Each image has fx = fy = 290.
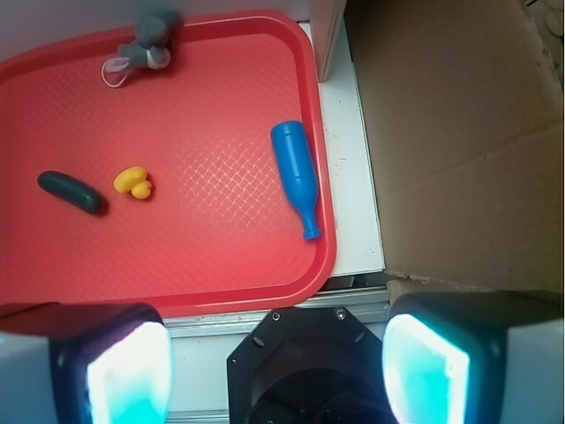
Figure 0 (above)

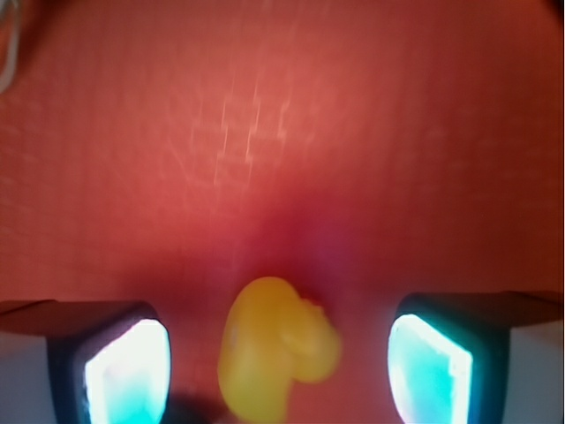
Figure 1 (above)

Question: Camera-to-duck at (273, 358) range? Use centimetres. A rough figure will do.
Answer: 7

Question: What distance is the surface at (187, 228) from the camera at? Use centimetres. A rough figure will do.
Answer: 9

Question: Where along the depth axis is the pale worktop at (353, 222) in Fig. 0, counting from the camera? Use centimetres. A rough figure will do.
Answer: 30

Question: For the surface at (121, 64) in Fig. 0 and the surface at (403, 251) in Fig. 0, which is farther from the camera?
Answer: surface at (121, 64) in Fig. 0

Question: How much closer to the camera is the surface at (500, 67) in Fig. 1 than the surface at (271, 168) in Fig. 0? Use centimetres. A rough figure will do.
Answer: 22

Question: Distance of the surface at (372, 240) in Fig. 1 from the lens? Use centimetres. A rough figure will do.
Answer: 9

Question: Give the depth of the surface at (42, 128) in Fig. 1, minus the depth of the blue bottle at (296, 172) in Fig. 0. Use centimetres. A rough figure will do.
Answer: -18

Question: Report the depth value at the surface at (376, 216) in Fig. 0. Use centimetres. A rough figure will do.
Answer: 30

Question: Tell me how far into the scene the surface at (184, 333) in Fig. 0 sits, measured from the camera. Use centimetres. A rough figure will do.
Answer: 29

